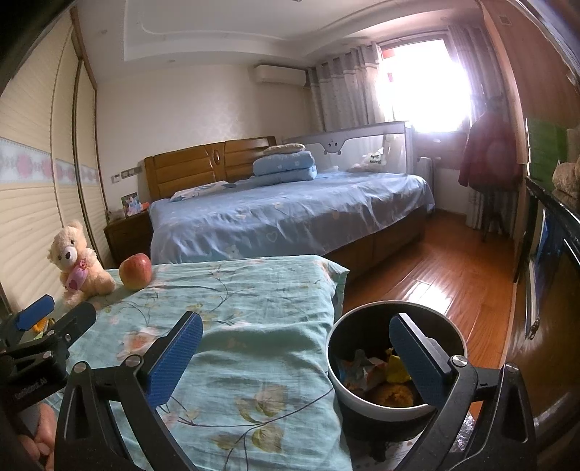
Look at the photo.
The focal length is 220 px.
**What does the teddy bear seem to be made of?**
It seems to be made of soft, plush fabric.

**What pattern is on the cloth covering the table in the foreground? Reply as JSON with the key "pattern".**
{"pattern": "leaves and branches"}

**Is the spot at pixel (311, 129) farther from the camera than the spot at pixel (379, 83)? Write 1 for yes and 0 for no.**
1

**Give me the depth of the spot at pixel (421, 243). Answer in a sentence.**
In this image, the depth of the spot at pixel (421, 243) is roughly 1.56 m.

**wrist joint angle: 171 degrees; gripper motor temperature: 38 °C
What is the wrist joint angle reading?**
171 degrees

**I'd like to know which is nearer the camera: the wooden floor located at (446, 275) or the spot at pixel (274, 396). Answer in a sentence.**
The wooden floor located at (446, 275) and the spot at pixel (274, 396) differ in depth, and the closer of them is the spot at pixel (274, 396).

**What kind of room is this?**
It is a bedroom with a large bed near a window.

**Order the spot at pixel (454, 286) and the spot at pixel (247, 391) by distance to the camera: which is closest? Answer in a sentence.**
The nearer to the camera, of the spot at pixel (454, 286) and the spot at pixel (247, 391), is the spot at pixel (247, 391).

